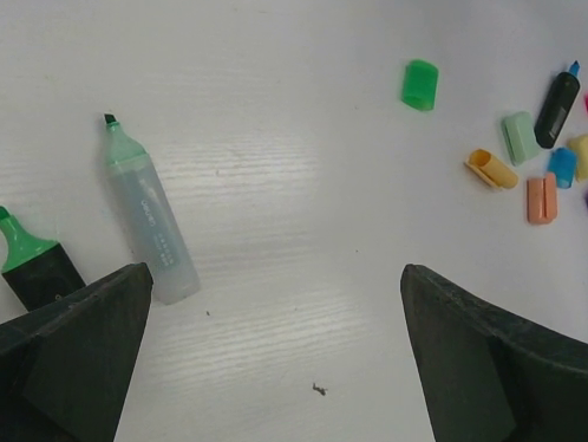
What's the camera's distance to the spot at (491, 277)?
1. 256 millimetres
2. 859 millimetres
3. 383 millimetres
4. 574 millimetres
3
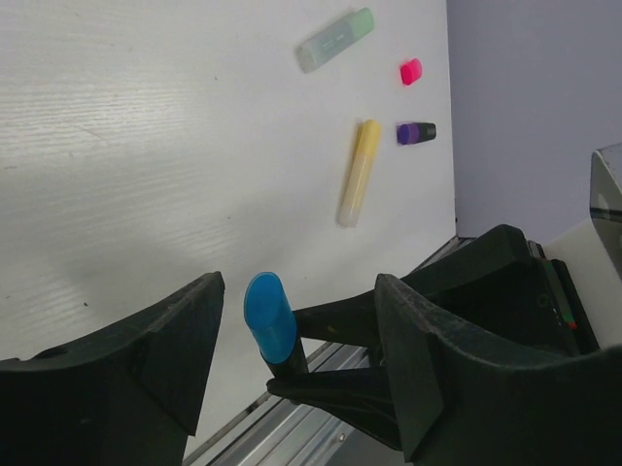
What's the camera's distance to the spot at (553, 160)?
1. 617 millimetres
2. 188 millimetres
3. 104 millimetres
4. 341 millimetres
1
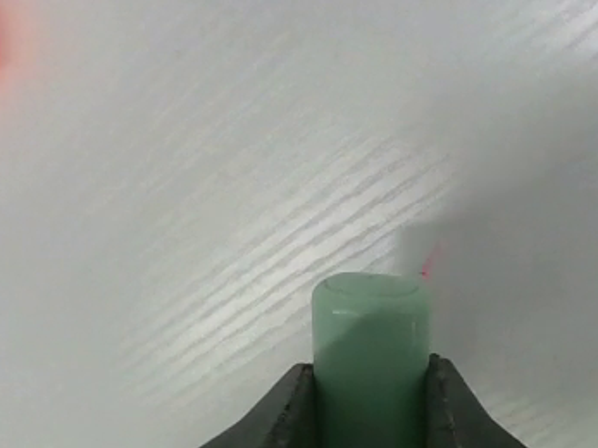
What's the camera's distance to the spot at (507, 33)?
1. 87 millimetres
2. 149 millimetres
2
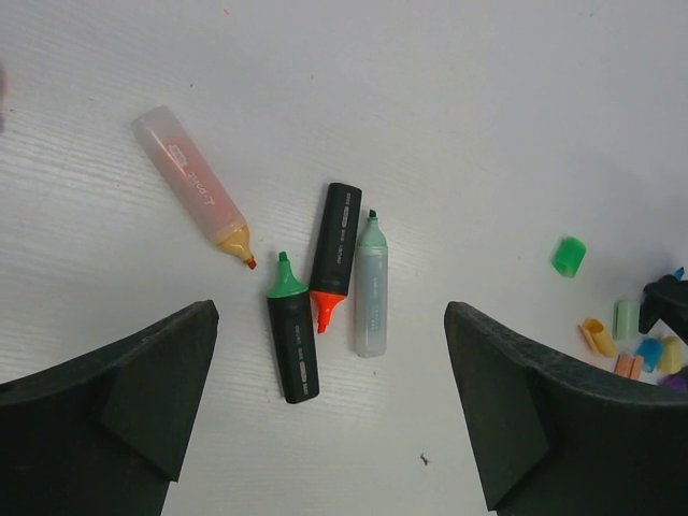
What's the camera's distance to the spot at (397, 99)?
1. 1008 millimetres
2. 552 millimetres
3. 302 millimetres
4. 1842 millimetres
3
